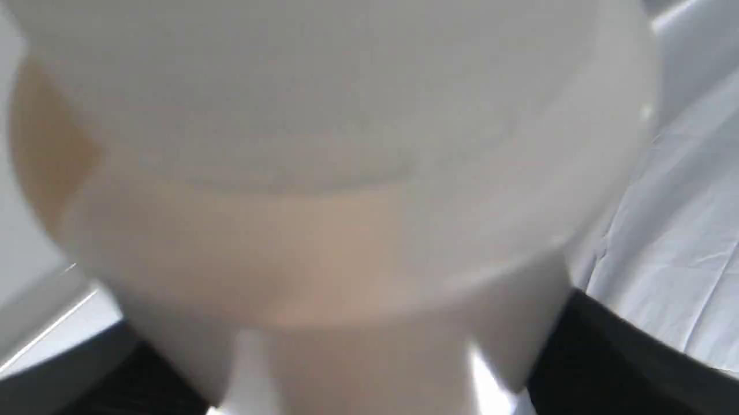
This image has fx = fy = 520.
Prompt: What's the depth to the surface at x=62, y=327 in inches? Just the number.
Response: 10.4

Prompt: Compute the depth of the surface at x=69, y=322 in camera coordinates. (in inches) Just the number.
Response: 10.5

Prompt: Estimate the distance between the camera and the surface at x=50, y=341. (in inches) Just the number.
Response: 10.2

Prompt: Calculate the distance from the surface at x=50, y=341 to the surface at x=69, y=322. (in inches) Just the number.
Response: 0.5

